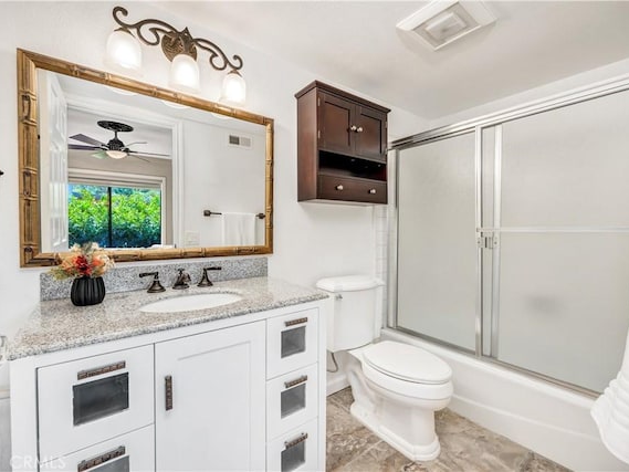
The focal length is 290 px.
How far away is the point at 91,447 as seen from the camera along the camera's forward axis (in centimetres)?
82

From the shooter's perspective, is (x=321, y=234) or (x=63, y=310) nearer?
(x=63, y=310)

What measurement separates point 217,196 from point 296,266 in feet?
2.16

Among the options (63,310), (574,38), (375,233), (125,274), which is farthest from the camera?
(375,233)

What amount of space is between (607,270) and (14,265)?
2606 millimetres

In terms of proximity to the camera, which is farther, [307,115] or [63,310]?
[307,115]

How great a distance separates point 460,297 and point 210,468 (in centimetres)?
173

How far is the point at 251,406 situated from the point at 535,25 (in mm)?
2213

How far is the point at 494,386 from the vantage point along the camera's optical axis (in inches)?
66.8

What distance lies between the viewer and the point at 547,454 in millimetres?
1481

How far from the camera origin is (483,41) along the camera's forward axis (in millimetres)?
1591

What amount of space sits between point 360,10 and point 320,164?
79 cm

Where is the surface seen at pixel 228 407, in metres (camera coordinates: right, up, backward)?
(-0.31, -0.61, -1.04)

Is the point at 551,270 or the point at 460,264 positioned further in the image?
the point at 460,264

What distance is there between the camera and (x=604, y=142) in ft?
4.77

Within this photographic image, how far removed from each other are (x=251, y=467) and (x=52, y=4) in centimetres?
197

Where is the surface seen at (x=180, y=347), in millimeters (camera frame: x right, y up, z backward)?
(-430, -359, -939)

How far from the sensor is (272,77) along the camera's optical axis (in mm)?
1770

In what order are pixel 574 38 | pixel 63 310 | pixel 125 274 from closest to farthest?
pixel 63 310 → pixel 125 274 → pixel 574 38

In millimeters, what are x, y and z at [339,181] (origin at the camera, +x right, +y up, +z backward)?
(158, 336, -1806)

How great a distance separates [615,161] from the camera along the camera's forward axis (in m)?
1.43

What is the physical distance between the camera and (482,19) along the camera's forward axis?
1.39 metres

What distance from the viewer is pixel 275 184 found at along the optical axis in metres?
1.78
